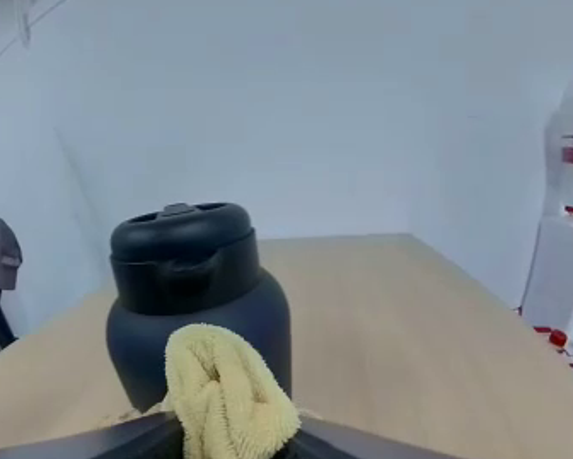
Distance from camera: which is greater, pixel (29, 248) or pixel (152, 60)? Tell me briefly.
Pixel (29, 248), I'd say.
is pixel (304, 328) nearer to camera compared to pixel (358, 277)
yes
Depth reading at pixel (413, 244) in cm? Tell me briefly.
Estimated at 86.8cm.
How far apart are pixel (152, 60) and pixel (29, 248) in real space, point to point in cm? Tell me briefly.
Roughly 141.1cm in a straight line.
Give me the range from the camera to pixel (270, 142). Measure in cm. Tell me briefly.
I'd say 102.0cm.
